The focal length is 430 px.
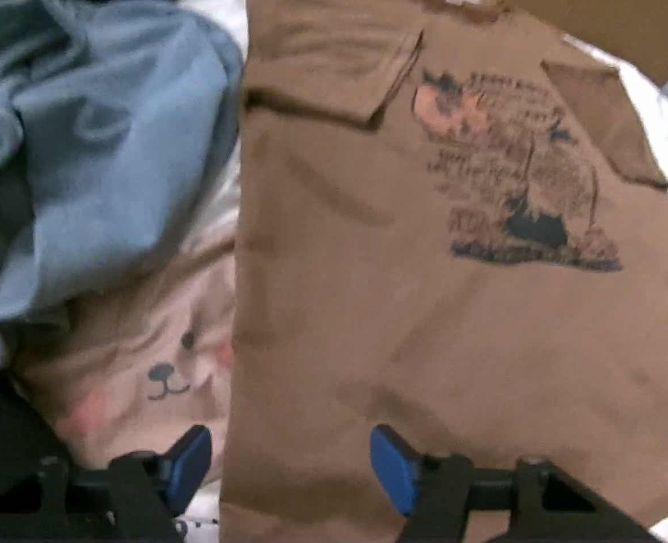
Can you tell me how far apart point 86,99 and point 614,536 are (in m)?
0.34

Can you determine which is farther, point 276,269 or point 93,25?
point 93,25

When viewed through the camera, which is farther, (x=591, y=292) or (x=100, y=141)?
(x=591, y=292)

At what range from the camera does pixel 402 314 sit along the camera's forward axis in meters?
0.28

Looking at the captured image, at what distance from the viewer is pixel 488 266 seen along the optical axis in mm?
316

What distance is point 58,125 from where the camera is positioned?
0.750 ft

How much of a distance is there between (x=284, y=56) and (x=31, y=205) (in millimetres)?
259

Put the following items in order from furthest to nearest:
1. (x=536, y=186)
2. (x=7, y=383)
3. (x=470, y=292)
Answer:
(x=536, y=186) → (x=470, y=292) → (x=7, y=383)

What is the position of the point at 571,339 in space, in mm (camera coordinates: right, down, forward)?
(197, 48, 306)

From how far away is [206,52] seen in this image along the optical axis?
309mm

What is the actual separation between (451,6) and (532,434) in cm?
51.2

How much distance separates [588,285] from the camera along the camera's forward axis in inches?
13.12

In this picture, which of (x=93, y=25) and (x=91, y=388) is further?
(x=93, y=25)

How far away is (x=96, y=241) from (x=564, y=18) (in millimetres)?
772

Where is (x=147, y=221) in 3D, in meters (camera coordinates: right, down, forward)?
(-0.112, -0.033, 0.239)

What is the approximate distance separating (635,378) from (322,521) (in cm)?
30.0

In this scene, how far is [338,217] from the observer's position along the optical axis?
307 mm

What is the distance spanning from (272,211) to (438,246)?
125mm

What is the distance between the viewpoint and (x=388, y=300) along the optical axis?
28.7cm

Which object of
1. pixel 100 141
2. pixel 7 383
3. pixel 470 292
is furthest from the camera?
pixel 470 292

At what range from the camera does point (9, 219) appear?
210 mm

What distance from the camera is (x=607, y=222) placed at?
372 millimetres

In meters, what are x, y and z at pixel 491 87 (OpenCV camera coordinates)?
(0.176, -0.207, 0.415)
